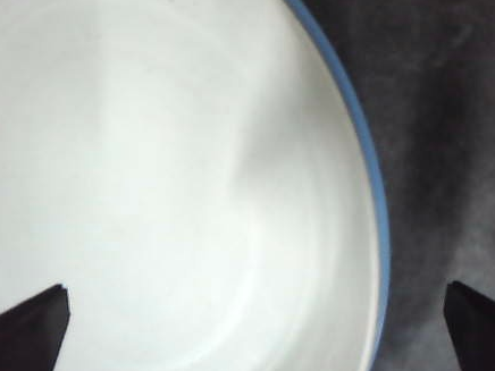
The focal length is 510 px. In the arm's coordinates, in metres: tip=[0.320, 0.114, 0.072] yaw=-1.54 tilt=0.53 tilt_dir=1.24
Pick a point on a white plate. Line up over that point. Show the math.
White plate: pixel (125, 121)
Where the gripper would land: (312, 258)
Gap right in the picture ≈ -0.072 m
Gap up in the picture ≈ 0.036 m
Picture right, in the arm's axes = (cos(yaw), sin(yaw)) = (cos(-1.54), sin(-1.54)) = (0.031, -1.000)
Picture up, in the arm's axes = (-sin(yaw), cos(yaw)) = (1.000, 0.031)
Move = gap right × picture right + gap up × picture up = -0.072 × (0.031, -1.000) + 0.036 × (1.000, 0.031) = (0.034, 0.073) m
New position = tip + move = (0.320, 0.114) + (0.034, 0.073) = (0.354, 0.187) m
Length of the move = √(0.034² + 0.073²) = 0.081 m
Lined up before the move (within 0.02 m)? 0.081 ≥ 0.02, so no
